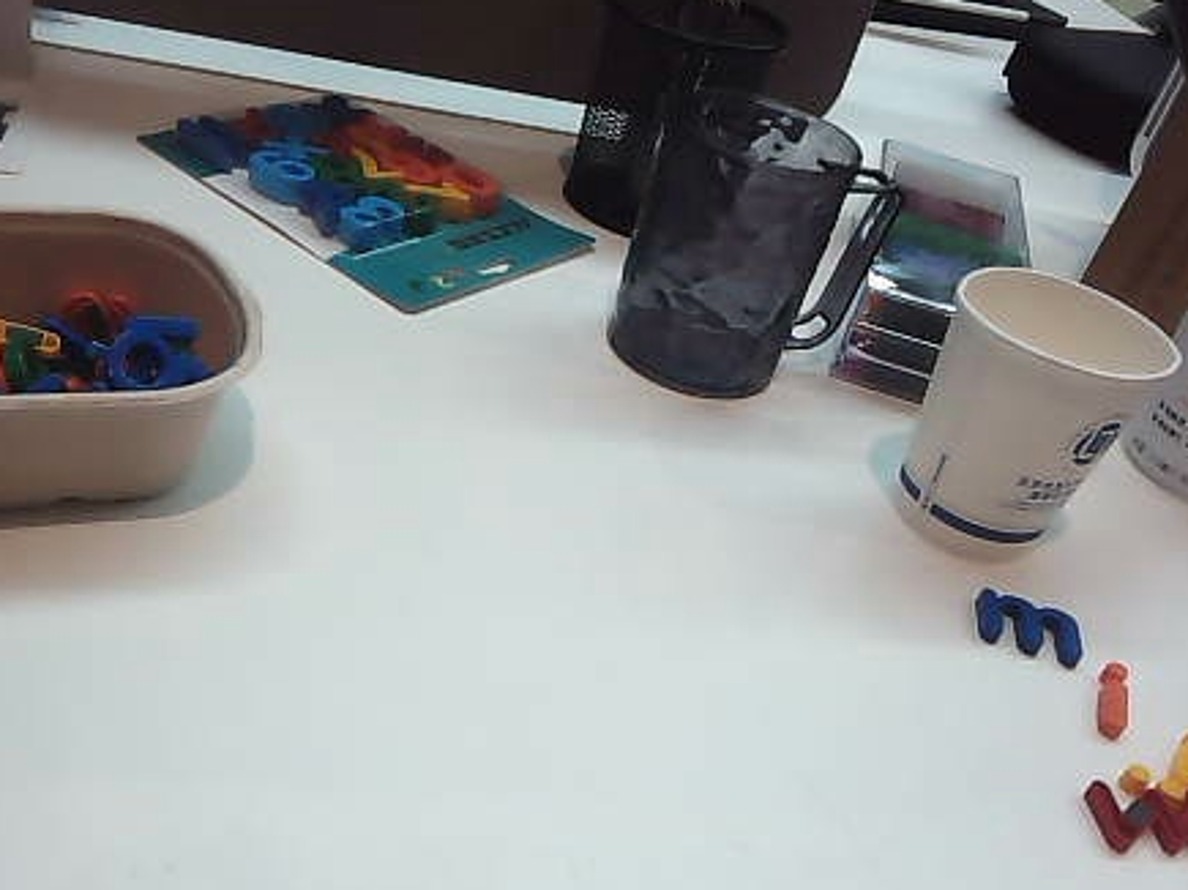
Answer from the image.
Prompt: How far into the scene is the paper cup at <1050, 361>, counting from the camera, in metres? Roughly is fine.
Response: 0.39

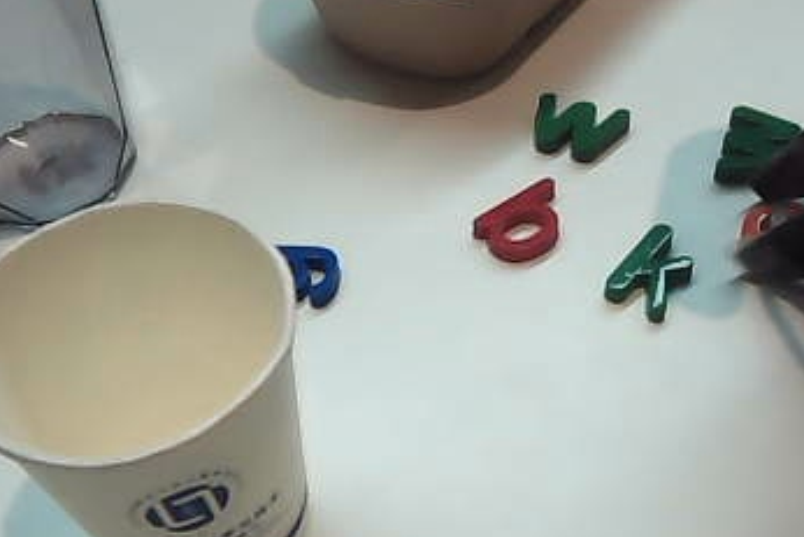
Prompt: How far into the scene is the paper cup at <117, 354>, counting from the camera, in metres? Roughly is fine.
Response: 0.26

